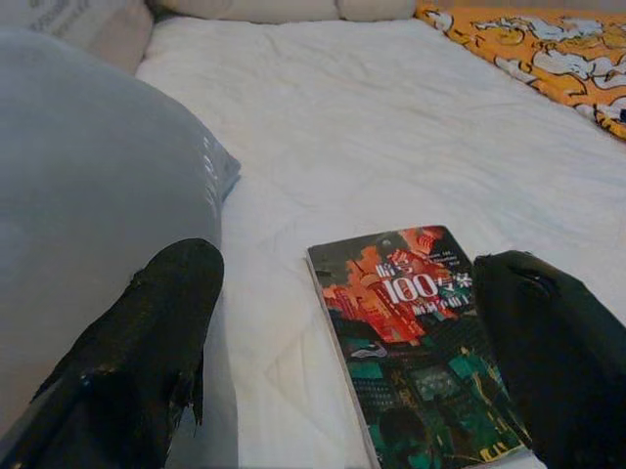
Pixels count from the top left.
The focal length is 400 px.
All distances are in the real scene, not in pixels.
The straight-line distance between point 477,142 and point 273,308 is 42 centimeters.
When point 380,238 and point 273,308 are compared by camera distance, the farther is point 380,238.
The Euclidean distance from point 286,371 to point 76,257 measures 17 centimeters.
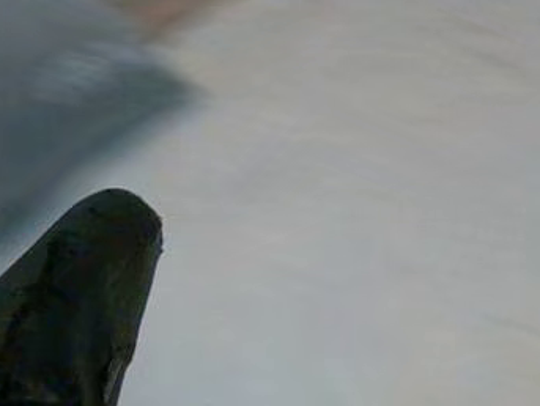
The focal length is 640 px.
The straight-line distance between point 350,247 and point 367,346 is 9 centimeters.
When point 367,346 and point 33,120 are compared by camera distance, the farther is point 33,120.
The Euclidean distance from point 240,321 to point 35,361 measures 35 centimeters.
